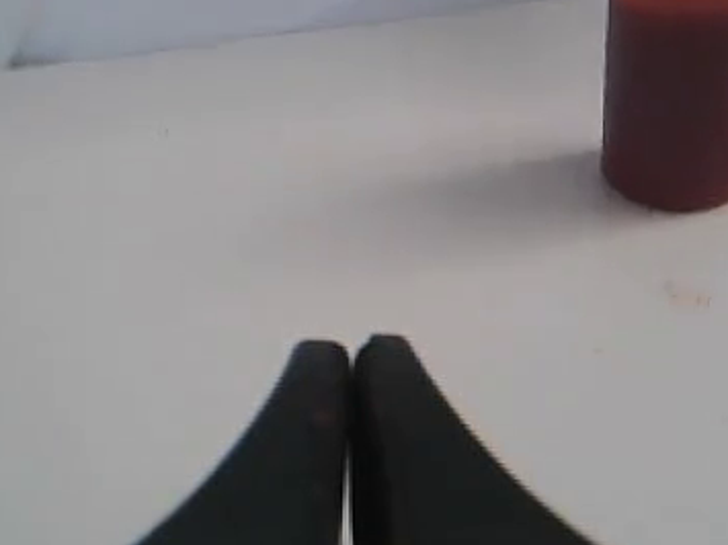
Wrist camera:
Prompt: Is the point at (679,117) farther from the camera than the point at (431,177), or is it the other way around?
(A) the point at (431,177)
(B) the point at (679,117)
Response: A

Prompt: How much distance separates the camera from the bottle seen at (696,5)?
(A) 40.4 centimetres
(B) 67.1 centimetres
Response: A

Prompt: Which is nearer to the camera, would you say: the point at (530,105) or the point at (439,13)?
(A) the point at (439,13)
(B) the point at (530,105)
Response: B

